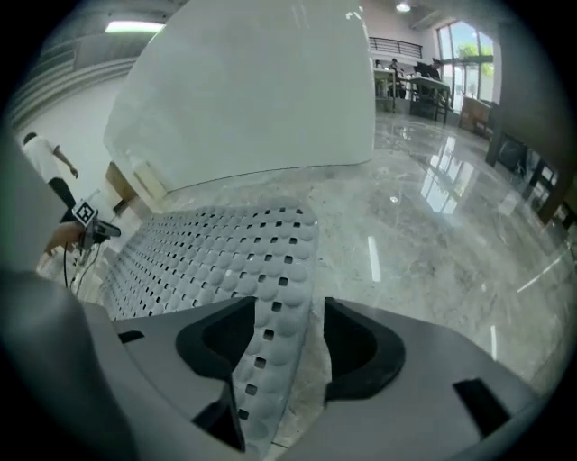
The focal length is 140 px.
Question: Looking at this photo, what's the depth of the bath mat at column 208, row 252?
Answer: Approximately 20.5 centimetres.

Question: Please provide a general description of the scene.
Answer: The photo shows a bright indoor space with a glossy, marble-like floor, viewed through a wide-angle lens above a pair of gripper fingers. A perforated mat lies in front of a large, smooth white object, and a person stands off to the left. Tables and windows appear in the background on the right.

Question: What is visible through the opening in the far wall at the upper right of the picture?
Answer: It is a large window, through which daylight and some greenery can be seen.

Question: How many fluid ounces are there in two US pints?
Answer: There are 32 US fluid ounces in two US pints.

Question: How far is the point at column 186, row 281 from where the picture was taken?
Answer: It's about 17.3 centimetres away.

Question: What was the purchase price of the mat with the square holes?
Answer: The purchase price of the mat cannot be determined from the photo.

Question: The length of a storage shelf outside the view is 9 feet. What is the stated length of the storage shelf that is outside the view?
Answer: The stated length of the storage shelf is 9 feet.

